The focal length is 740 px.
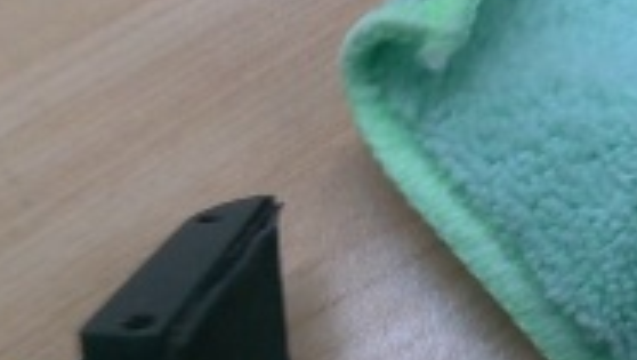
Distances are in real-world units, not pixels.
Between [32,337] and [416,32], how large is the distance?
0.235ft

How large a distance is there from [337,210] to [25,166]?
52mm

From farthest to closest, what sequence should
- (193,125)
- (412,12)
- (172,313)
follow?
(193,125) → (412,12) → (172,313)

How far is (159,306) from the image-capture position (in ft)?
0.238

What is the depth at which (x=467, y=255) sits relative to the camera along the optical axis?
0.095m

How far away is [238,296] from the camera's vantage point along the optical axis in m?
0.081

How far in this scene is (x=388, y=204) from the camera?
0.370ft

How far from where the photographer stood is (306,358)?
108mm

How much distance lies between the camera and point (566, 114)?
3.77 inches

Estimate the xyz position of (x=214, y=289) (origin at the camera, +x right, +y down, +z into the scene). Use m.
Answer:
(-0.010, 0.011, 0.078)

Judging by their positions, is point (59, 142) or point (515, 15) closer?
point (515, 15)

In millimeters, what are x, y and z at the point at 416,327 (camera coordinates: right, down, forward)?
(14, 21, 106)

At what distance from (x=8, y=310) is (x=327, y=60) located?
6.3cm

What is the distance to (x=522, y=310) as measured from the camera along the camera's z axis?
3.58 inches

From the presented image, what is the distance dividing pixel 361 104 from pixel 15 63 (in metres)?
0.068

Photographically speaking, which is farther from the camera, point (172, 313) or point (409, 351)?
point (409, 351)

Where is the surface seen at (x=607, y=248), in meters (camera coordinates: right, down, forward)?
(0.036, 0.008, 0.088)

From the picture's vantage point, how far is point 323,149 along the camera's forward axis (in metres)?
0.122

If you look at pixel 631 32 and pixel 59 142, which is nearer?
pixel 631 32

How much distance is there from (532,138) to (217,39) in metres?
0.062

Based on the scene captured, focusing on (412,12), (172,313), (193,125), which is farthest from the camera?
(193,125)

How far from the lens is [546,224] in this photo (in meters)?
0.092

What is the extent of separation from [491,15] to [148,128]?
0.059m
